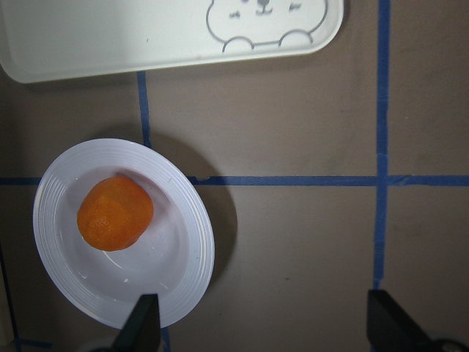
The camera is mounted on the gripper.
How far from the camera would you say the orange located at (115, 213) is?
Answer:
330 mm.
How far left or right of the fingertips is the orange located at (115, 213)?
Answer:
Left: 131 mm.
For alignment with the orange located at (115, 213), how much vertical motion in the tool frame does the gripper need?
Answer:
Up: 7 mm.
